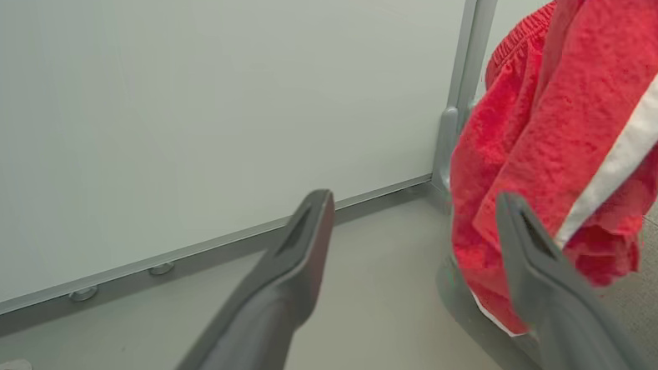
Q: Out of the spot at (646, 141) and the spot at (151, 243), which one is the farther away?
(A) the spot at (646, 141) (B) the spot at (151, 243)
A: B
Q: Does the spot at (222, 138) sit beyond the 1000 millimetres mark from the camera?
(A) No (B) Yes
A: A
Q: Can you tell how far the red jersey near (601, 103) is from the camera?
(A) 160 millimetres (B) 309 millimetres
A: A
Q: Give me the range from the camera to the spot at (99, 202).
(A) 412 millimetres (B) 592 millimetres (C) 287 millimetres
A: B
Q: For my depth test, please say which of the spot at (341, 14) and the spot at (547, 213) is the farther object.
(A) the spot at (547, 213) (B) the spot at (341, 14)
A: B
Q: Can you tell how far the spot at (44, 138) is from the camera?
(A) 521 millimetres (B) 1007 millimetres
A: A
